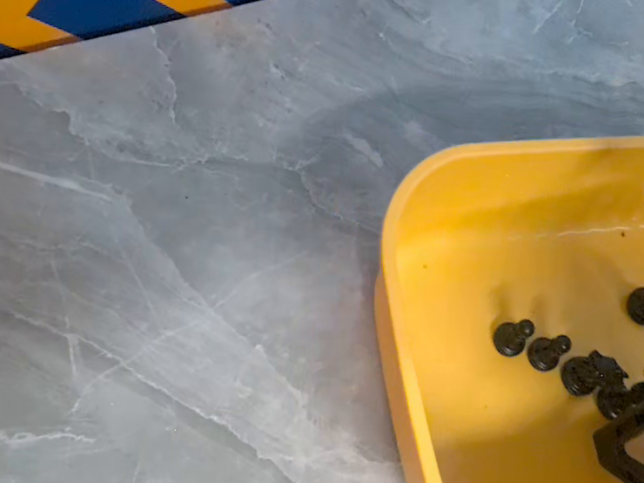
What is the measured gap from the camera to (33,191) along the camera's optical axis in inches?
10.93

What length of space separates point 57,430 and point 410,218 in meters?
0.164

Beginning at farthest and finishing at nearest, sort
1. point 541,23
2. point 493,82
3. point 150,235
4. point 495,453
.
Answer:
point 541,23, point 493,82, point 150,235, point 495,453

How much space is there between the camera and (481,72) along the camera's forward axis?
13.51 inches

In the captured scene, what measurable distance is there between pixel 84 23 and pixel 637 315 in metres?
0.318

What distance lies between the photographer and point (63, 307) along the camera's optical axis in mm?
260

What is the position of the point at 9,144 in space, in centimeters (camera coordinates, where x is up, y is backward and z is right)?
(3.9, -28.5, -13.6)

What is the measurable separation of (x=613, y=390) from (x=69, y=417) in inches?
9.50

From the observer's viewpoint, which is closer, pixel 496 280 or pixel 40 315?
pixel 40 315

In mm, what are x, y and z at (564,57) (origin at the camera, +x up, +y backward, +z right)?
(108, -359, 154)

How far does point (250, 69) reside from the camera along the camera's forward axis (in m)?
0.320

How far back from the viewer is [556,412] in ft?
0.873

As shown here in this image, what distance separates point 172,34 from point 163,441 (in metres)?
0.191

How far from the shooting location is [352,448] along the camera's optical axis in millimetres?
251

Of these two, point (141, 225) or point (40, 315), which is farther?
point (141, 225)

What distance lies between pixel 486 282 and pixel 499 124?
3.75 inches

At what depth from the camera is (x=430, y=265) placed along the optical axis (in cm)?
28.5

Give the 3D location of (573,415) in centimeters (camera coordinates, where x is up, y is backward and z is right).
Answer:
(-7.9, -26.7, 12.3)

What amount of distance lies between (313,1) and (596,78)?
179mm

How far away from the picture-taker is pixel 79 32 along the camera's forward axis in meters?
0.329

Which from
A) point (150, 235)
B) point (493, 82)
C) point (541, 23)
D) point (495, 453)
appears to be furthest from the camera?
point (541, 23)

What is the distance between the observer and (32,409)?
24.3 centimetres

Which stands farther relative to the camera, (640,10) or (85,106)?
(640,10)
